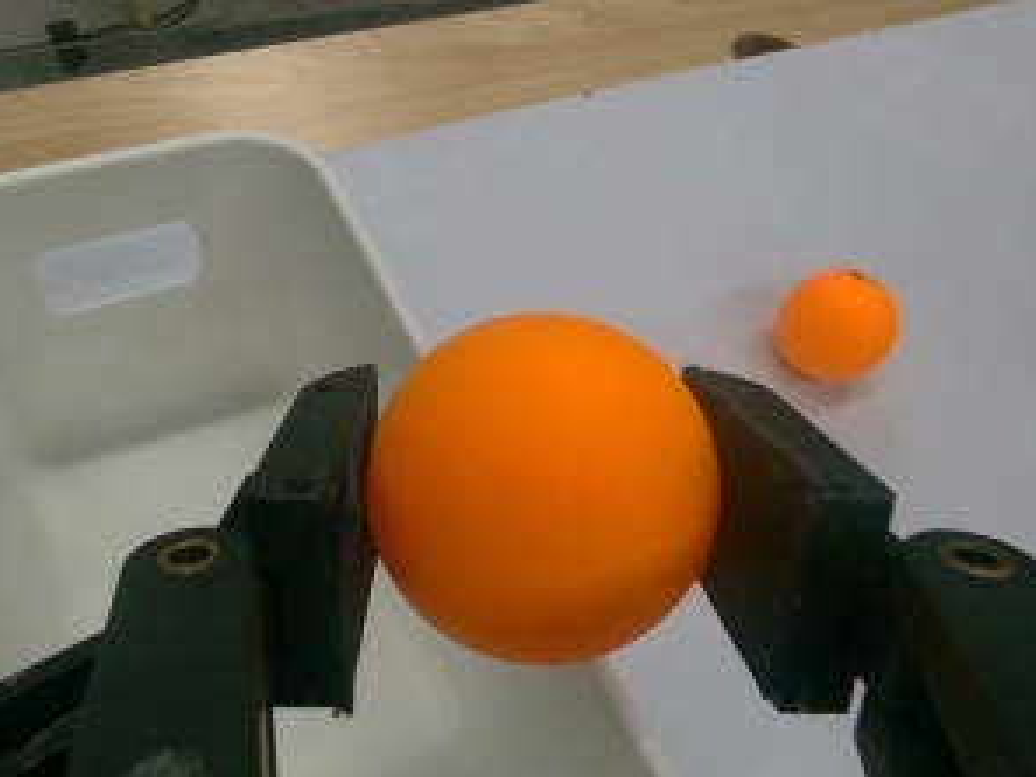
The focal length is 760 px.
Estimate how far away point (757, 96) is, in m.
0.38
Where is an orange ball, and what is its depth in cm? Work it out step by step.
Position in the image: (841, 316)
Edges: (836, 271), (836, 379)
Size in pixels = 379 - 271 = 108 px
Real size ≈ 3.8 cm
Distance = focal length · real size / size in pixels = 760 · 3.8 / 108 = 26.7 cm
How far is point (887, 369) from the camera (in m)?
0.30
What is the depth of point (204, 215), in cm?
18.9
